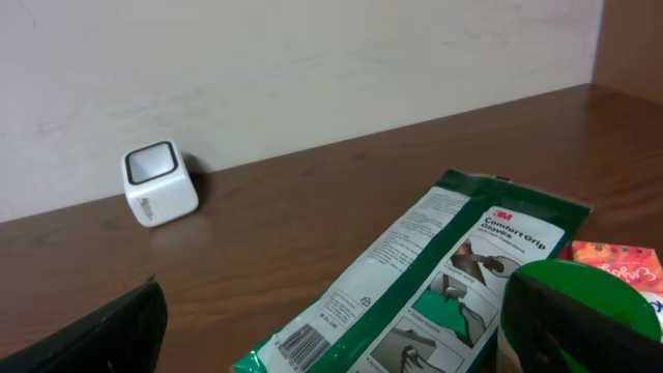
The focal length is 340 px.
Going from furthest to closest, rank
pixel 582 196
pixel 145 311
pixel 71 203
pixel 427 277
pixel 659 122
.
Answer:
1. pixel 71 203
2. pixel 659 122
3. pixel 582 196
4. pixel 427 277
5. pixel 145 311

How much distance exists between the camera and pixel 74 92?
20.49 inches

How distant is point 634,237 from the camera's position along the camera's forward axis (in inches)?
11.98

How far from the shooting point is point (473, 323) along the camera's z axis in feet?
0.761

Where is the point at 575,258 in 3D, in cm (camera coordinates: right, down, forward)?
(19.9, 5.9, 26.8)

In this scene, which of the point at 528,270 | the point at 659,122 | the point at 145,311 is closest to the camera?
the point at 145,311

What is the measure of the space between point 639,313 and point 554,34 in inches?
23.09

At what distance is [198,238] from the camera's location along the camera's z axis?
0.445 metres

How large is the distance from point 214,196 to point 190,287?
19.8 centimetres

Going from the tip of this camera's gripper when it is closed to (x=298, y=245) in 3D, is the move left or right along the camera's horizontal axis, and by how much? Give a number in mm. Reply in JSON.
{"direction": "left", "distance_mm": 34}

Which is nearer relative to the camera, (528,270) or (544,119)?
(528,270)

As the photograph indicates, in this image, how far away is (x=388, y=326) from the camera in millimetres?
249

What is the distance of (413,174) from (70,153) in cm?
56.8

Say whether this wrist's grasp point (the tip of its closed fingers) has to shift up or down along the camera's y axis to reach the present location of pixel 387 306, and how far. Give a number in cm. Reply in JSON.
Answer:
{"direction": "down", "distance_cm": 6.0}

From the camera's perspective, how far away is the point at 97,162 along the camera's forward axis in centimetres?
58.1

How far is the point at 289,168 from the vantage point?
1.873ft

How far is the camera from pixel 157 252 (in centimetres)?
43.5

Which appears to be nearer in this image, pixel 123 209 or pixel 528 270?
pixel 528 270

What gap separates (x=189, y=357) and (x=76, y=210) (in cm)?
46.3

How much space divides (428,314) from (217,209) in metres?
0.354

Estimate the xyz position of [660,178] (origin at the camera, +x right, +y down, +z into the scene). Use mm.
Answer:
(363, -7, 365)

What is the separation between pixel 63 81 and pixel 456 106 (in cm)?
65.2

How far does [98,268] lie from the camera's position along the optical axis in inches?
16.92

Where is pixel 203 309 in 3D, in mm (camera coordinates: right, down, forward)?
(-125, 124, 335)

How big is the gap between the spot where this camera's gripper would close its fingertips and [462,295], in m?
0.189

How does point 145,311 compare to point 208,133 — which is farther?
point 208,133

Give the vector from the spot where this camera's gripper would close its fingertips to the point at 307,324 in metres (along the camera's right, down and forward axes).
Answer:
(-0.017, 0.078, 0.175)
